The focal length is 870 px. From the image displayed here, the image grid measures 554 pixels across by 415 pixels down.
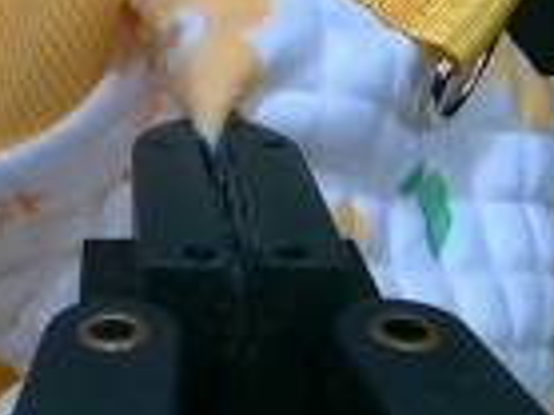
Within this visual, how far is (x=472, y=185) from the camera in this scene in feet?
0.418

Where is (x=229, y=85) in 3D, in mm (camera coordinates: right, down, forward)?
(-6, -14, 102)

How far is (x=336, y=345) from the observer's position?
0.231ft

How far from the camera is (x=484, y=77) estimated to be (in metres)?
0.128

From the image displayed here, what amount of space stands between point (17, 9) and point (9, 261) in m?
0.036

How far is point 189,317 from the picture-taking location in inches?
2.96

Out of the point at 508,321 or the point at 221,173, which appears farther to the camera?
the point at 508,321

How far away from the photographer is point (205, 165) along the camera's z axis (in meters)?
0.092

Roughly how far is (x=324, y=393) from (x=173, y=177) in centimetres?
2.6

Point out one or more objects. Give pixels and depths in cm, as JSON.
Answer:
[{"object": "ribbed orange collar", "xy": [13, 25], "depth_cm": 11.6}]

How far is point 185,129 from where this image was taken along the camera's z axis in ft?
0.318

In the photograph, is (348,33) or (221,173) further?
(348,33)

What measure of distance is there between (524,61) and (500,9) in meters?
0.020

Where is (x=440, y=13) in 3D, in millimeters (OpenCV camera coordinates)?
(22, -26, 121)

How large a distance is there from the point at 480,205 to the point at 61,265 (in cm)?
5.9

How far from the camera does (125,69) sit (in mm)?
117

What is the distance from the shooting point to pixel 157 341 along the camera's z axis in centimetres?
6.6
